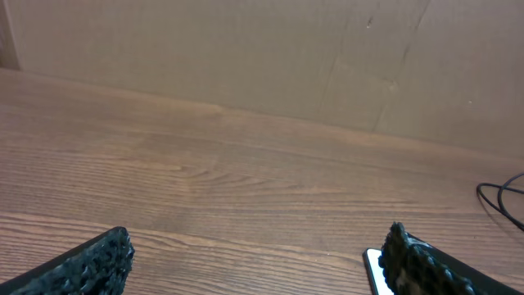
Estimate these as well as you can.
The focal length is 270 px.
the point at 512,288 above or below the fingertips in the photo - below
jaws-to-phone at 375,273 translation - 12.2 centimeters to the right, 17.3 centimeters down, 12.6 centimeters forward
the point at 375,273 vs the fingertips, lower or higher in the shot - lower
